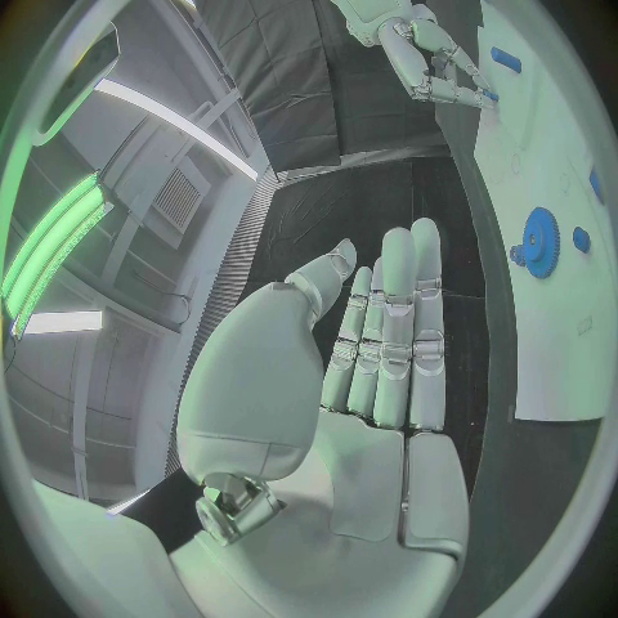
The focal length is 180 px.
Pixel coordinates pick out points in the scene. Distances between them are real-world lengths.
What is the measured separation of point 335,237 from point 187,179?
6.190 ft

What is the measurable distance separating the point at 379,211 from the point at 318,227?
0.367 meters

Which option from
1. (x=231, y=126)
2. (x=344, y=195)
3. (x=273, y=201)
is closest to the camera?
(x=344, y=195)

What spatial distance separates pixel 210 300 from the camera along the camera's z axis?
1.300m

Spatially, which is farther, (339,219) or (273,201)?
(273,201)

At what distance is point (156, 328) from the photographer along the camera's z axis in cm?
123.4

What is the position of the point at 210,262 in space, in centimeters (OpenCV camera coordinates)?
(-96.2, -36.4, 147.7)

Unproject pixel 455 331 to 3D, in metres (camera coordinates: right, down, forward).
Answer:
(0.576, 0.070, 0.564)

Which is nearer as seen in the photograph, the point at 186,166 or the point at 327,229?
the point at 327,229

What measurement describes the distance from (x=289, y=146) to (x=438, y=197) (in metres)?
1.078

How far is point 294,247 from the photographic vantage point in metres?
1.062

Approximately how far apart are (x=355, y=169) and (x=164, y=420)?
7.077ft

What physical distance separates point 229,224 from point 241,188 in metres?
0.539

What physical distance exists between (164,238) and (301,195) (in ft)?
4.937

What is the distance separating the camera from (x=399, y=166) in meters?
0.894

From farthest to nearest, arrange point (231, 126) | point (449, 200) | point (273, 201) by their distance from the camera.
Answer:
point (231, 126)
point (273, 201)
point (449, 200)

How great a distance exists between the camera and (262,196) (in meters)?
1.558

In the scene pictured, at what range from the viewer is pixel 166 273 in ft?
4.863

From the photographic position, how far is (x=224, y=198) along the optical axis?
6.146 feet

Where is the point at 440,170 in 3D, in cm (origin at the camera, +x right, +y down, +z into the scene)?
(76.8, -66.5, 74.8)

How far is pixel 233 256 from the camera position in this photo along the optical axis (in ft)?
4.498

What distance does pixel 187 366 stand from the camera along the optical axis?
44.20 inches

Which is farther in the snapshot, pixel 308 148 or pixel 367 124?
pixel 308 148
